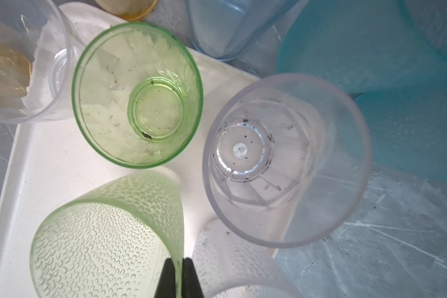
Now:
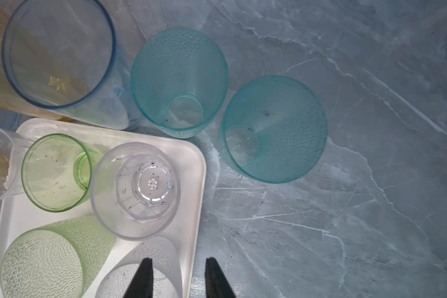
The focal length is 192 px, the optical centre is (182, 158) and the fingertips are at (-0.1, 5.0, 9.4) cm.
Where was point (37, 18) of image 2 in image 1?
out of view
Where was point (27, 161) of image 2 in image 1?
[83, 67]
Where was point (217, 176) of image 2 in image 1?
[325, 160]
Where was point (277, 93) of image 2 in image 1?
out of view
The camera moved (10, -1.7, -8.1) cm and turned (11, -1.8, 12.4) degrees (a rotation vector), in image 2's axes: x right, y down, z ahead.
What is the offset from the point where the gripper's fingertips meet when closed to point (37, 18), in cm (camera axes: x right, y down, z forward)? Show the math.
Match in image 1: out of view, so can't triangulate
Depth by eye ≈ 14.3 cm
Right of the camera ≈ -10.8 cm
Down from the camera ≈ -9.8 cm
From the fingertips = (right, down, depth) - fingertips = (-10.8, -9.8, 14.3) - (-0.1, 5.0, 9.4) = (-10.7, -14.8, 4.9) cm
Is that point where the fingertips would close? no
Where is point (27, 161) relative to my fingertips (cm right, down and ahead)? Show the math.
Match in image 1: (83, 67)
Lens distortion: small
Without the rotation = (83, 67) rotated by (-11, 1.8, -12.4) degrees = (84, 130)
Parallax in x = 84 - 27 = 57 px
Pixels from centre = 84 - 182 = -98 px
Depth = (focal length · move right - pixels from centre · move ahead) / parallax = (192 · 10 - (-98) · (-8.1)) / 57 = (1920 - 793.8) / 57 = 1126.2 / 57 = 19.8 cm
Right of the camera = (x - centre x) · depth / focal length = (27 - 182) · 19.8 / 192 = -16.0 cm
Down from the camera = (y - centre y) · depth / focal length = (161 - 158) · 19.8 / 192 = 0.3 cm
From the fingertips = (right, down, depth) - fingertips = (-16.0, 0.3, 19.8) - (-0.1, 5.0, 9.4) = (-15.9, -4.7, 10.4) cm
Is that point where the fingertips would close? no
